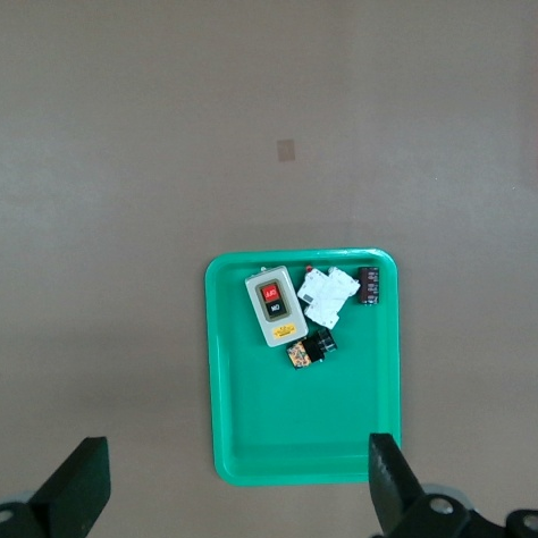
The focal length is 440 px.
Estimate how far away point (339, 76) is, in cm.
60.5
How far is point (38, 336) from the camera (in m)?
0.638
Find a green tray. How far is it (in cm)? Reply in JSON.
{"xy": [243, 431], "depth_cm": 64.2}
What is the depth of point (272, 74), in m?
0.606
